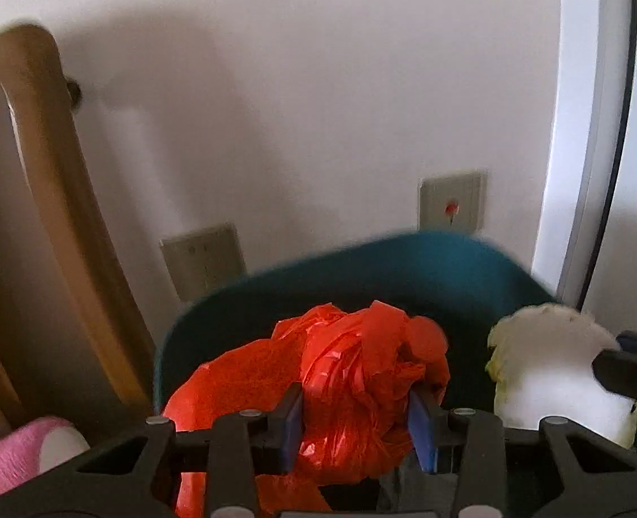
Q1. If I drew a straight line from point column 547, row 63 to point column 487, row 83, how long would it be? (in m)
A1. 0.093 metres

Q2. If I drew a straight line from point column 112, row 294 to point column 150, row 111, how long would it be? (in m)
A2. 0.178 metres

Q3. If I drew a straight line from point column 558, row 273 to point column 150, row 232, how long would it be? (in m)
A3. 0.531 metres

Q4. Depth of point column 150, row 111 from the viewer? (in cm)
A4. 37.6 centimetres

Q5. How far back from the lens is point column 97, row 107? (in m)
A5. 0.359 metres

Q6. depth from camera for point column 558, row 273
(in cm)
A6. 53.0 centimetres

